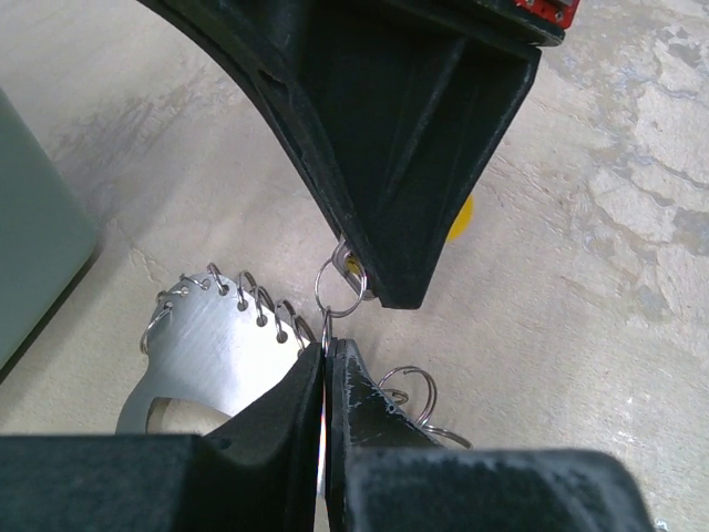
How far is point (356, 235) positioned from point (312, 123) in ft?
0.12

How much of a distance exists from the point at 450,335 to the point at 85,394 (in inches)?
5.69

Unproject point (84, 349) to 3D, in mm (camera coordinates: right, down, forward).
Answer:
(-112, 35, 197)

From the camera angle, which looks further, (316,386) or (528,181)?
(528,181)

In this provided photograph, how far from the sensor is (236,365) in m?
0.17

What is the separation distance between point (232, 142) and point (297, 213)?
0.215ft

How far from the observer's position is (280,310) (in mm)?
184

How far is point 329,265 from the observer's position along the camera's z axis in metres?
0.21

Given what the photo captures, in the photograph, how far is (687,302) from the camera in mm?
183

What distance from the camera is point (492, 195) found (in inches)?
8.68

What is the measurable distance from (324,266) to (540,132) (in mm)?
132

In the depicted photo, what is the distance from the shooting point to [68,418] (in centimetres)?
18.1

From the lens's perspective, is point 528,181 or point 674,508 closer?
point 674,508

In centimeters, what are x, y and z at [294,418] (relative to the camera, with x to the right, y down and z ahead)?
(-1.1, 2.8, 8.6)

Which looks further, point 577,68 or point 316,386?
point 577,68

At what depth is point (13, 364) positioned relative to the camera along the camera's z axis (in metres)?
0.20

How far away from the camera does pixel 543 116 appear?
0.25 metres
